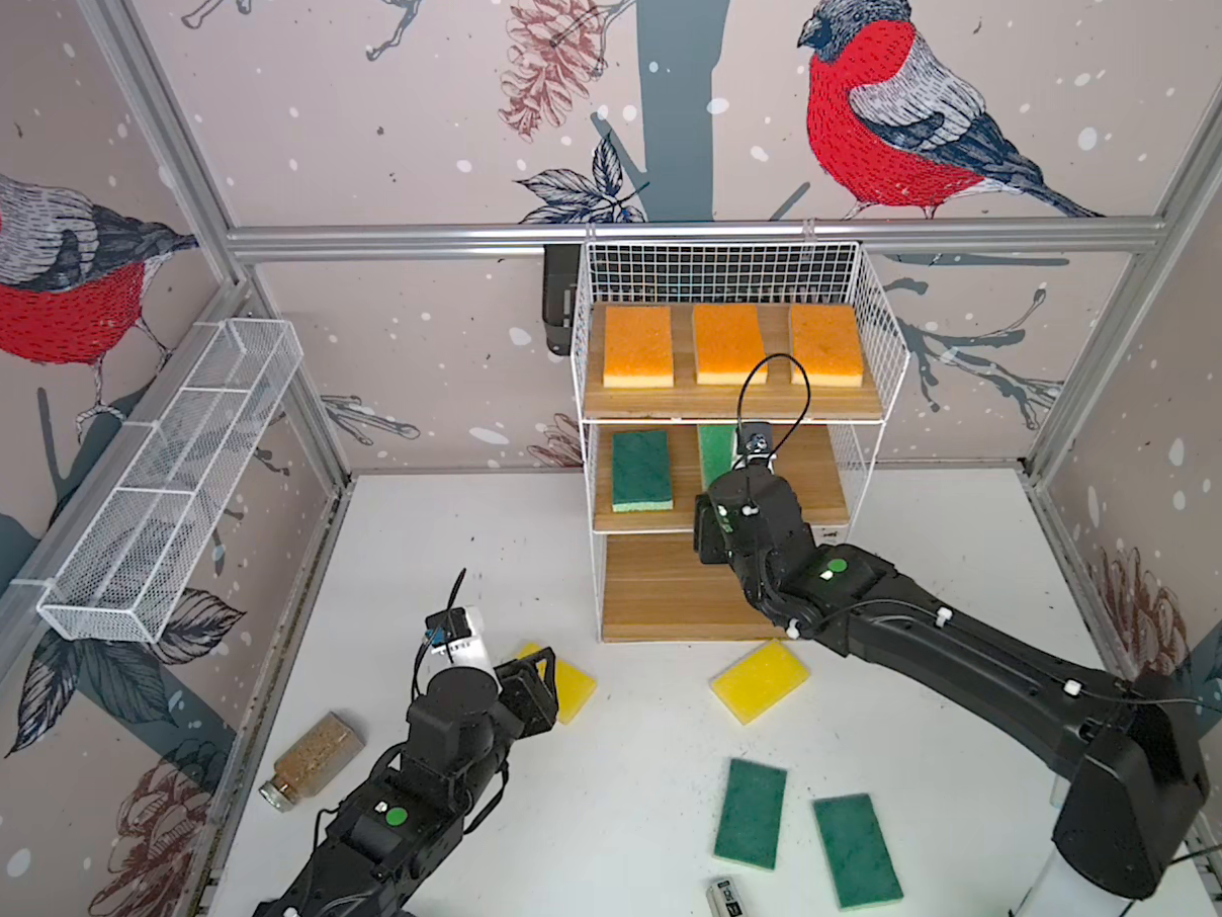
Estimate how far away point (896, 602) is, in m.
0.55
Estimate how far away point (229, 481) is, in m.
0.80
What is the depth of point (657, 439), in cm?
90.1
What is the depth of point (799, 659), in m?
1.00
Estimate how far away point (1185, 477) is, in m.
0.93
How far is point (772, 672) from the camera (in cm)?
97.6
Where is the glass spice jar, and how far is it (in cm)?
(325, 750), 87.8 cm
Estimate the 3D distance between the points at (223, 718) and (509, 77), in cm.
86.5
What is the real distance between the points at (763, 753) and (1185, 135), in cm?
89.7
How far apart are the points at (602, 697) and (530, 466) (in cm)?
48.1
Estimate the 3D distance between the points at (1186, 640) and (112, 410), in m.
1.29
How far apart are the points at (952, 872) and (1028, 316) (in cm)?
76.2
